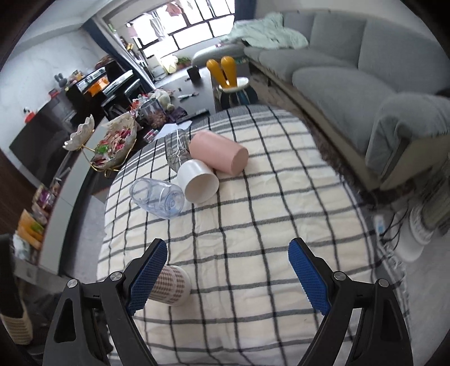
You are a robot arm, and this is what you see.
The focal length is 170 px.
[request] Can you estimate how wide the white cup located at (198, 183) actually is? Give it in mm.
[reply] Probably around 62 millimeters.
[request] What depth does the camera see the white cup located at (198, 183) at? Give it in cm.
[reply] Estimated at 30 centimeters.
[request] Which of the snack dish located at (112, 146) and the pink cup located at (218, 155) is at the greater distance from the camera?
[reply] It would be the snack dish.
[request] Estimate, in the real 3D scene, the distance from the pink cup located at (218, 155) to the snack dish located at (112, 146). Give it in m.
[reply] Roughly 0.61 meters.
